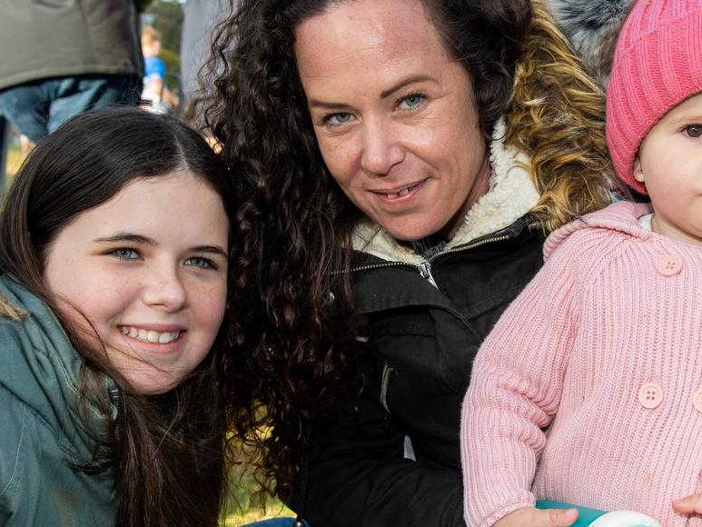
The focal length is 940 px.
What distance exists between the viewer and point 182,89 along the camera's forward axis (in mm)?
3968

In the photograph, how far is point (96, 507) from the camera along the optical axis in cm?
185

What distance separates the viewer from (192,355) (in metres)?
2.03

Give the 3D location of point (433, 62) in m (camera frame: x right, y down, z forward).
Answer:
(0.18, -0.43, 2.02)

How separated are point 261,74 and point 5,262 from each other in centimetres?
71

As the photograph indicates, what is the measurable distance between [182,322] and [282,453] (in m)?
0.48

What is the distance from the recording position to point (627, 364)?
164 cm

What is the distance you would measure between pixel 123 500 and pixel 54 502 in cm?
19

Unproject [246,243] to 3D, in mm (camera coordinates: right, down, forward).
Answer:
(-238, -45, 2161)

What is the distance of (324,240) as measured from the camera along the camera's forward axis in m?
2.22

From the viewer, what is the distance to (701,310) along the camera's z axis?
5.28 feet

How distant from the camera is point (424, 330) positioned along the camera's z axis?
6.84ft

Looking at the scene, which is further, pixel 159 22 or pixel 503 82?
pixel 159 22

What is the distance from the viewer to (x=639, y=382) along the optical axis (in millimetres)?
1625

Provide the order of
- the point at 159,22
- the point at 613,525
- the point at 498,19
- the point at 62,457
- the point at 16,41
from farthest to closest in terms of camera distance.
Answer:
1. the point at 159,22
2. the point at 16,41
3. the point at 498,19
4. the point at 62,457
5. the point at 613,525

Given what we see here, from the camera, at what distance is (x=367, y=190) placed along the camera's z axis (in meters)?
2.10

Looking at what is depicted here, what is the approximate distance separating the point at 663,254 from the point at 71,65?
2.74 meters

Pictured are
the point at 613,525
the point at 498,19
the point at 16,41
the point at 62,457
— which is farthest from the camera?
the point at 16,41

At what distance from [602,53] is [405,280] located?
0.64 metres

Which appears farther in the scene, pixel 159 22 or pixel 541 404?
pixel 159 22

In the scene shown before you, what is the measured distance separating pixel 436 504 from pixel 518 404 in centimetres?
34

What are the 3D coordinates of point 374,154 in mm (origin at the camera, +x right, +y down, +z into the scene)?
(50, -229, 1974)

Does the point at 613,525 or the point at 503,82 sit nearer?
the point at 613,525
